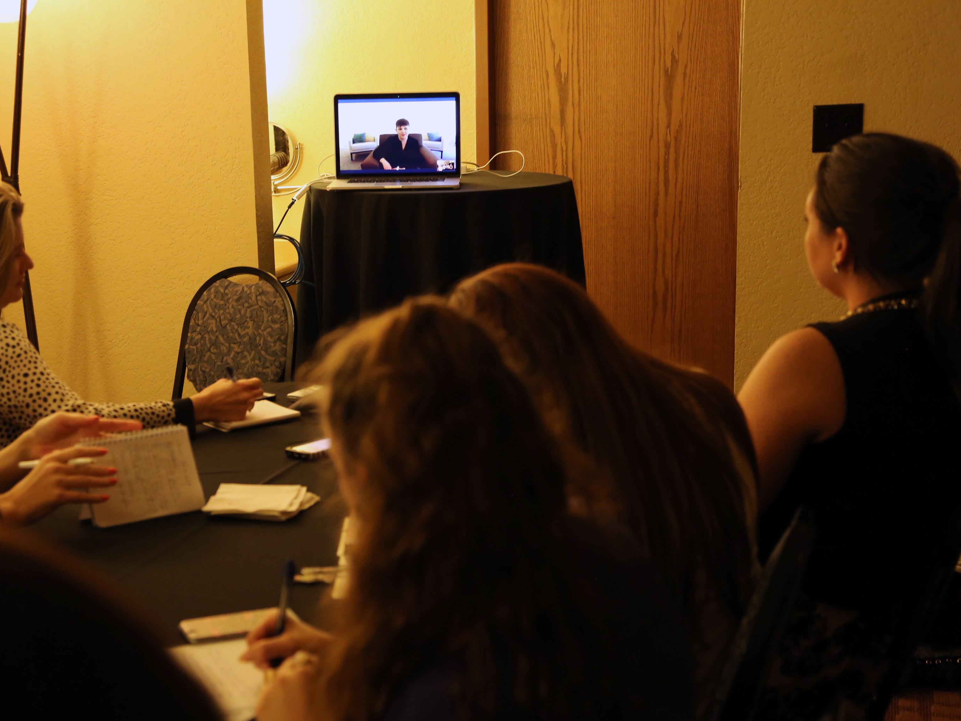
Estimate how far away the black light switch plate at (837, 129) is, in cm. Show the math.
Endpoints: (812, 127), (863, 127)
Physical size ≈ 17.1 cm
Size in the image = 863 - 812 = 51 px
Focal length ≈ 980 px
Depth = focal length × physical size / size in the image = 980 × 17.1 / 51 = 328.6 cm
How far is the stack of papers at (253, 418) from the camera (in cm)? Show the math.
Endpoints: (207, 425), (293, 409)
Physical size ≈ 21.8 cm
Size in the image = √((293 - 207)² + (425 - 409)²) = 87 px
Depth = focal length × physical size / size in the image = 980 × 21.8 / 87 = 245.6 cm
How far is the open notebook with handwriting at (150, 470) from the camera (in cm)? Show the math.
Endpoints: (80, 515), (204, 493)
Physical size ≈ 22.6 cm
Size in the image = √((204 - 80)² + (515 - 493)²) = 126 px
Depth = focal length × physical size / size in the image = 980 × 22.6 / 126 = 175.8 cm
